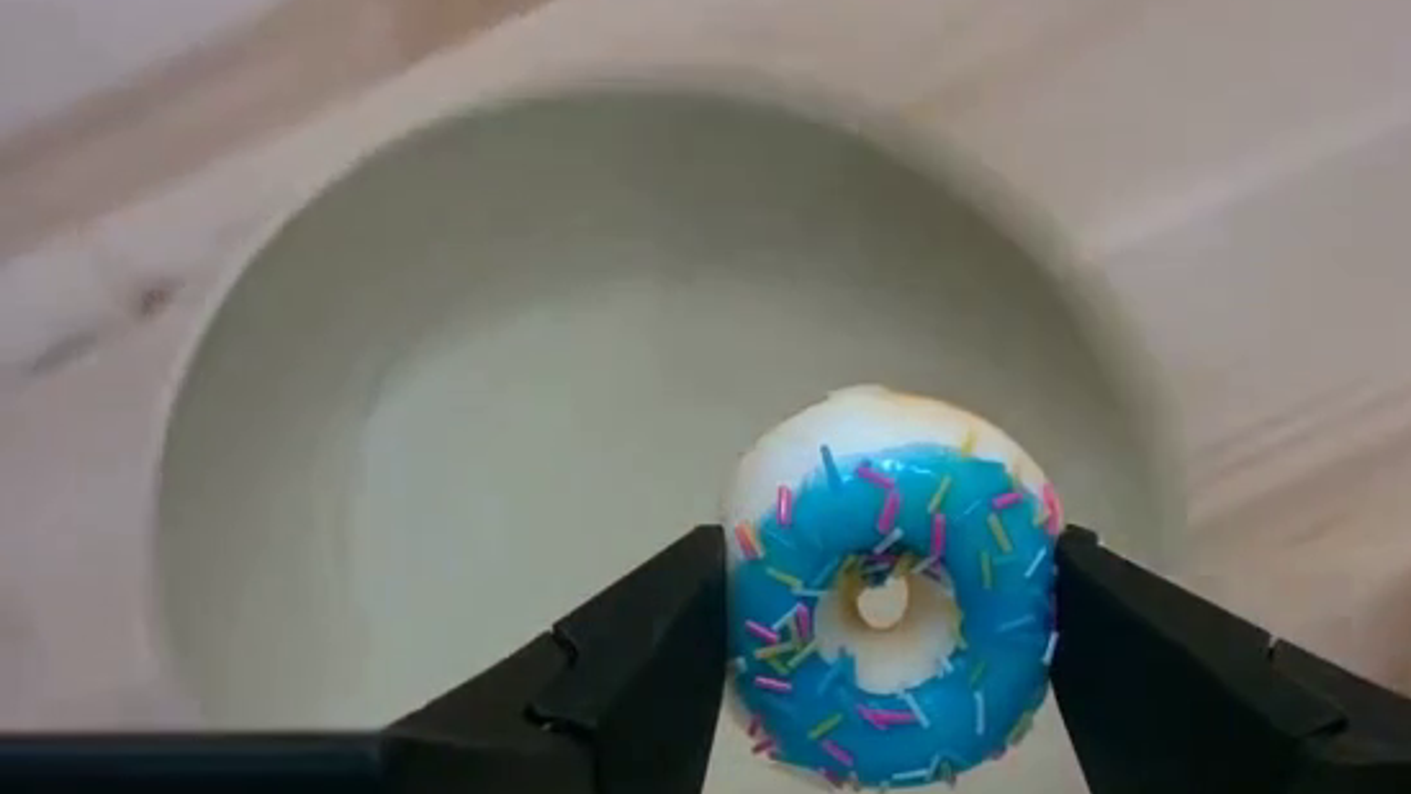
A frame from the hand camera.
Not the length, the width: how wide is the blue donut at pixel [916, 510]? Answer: It measures about 3.6 centimeters.
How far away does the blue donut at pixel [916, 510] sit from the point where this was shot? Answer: It's 9.0 centimeters away.
